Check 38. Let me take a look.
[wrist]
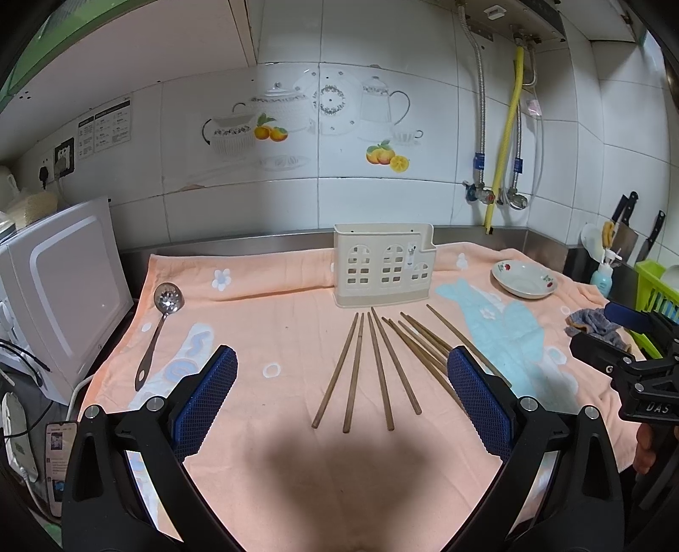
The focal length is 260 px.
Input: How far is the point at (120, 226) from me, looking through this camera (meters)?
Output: Approximately 0.424 m.
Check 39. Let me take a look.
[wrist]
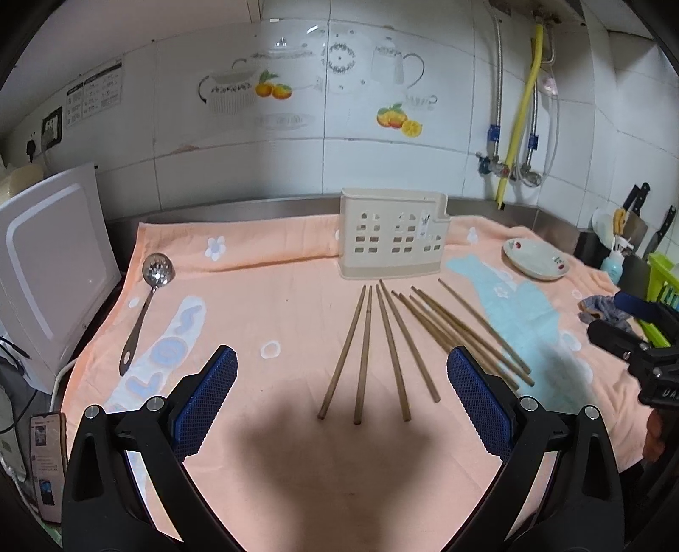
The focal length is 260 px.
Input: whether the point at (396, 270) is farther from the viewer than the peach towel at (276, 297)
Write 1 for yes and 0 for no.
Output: 1
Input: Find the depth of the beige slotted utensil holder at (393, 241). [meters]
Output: That's 0.417 m.
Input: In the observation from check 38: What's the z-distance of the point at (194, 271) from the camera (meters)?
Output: Somewhere near 0.477 m.
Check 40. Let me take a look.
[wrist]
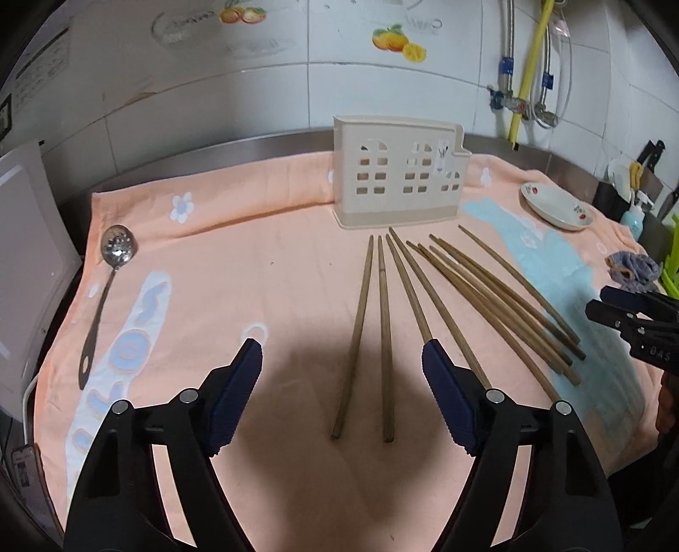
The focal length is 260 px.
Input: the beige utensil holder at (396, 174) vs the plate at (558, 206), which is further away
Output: The plate is further.
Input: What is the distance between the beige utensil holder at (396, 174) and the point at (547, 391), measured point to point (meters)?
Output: It comes to 0.290 m.
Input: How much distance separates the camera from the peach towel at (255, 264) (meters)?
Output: Roughly 0.286 m from the viewpoint.
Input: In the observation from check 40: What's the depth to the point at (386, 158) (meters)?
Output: About 0.287 m from the camera.
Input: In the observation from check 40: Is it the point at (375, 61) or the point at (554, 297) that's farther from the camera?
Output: The point at (375, 61) lies farther out.
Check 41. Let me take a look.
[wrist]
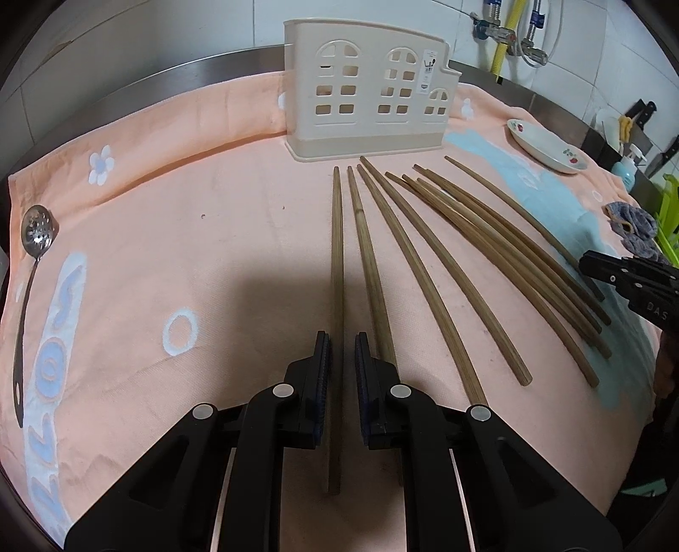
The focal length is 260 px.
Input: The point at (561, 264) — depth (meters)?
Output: About 0.180 m from the camera.
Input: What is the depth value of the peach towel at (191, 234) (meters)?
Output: The camera is 0.169 m from the peach towel at (191, 234).
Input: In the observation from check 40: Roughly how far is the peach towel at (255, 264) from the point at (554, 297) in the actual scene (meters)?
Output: Straight line: 0.364 m.
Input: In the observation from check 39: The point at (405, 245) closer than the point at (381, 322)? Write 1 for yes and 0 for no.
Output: 0
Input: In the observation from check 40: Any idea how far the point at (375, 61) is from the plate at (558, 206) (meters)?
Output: That's roughly 0.492 m.
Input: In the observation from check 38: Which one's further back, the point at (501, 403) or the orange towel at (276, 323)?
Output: The orange towel at (276, 323) lies farther out.
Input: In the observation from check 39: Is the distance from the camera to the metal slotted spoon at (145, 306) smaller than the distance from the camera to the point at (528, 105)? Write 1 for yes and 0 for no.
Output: 1
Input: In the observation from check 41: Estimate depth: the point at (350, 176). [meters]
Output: Approximately 0.222 m.
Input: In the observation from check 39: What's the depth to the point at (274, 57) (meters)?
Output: It's roughly 0.329 m from the lens.
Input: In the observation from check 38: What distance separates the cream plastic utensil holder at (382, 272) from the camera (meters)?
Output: Estimated at 0.463 m.
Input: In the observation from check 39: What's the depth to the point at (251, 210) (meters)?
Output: Roughly 0.443 m.
